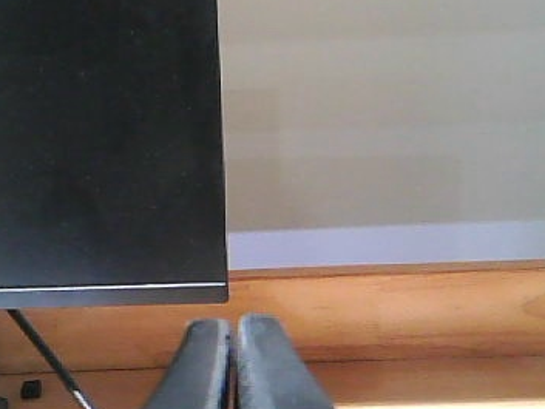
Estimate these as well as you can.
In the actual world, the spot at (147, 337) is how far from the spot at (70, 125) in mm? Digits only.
287
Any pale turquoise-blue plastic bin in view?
no
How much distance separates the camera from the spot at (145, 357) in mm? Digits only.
662
